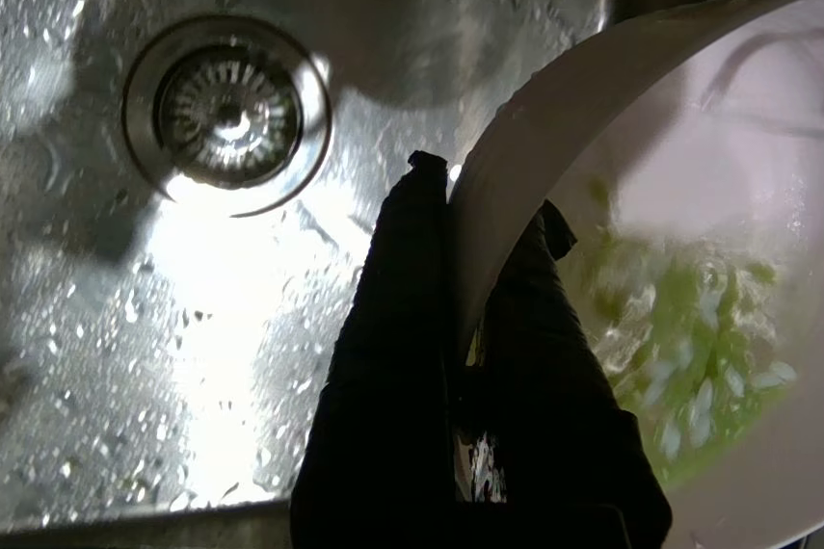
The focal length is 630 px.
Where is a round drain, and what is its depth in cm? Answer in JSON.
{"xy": [225, 100], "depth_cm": 37.9}
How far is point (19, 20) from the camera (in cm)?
34.0
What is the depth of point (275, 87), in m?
0.384
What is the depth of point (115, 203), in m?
0.379
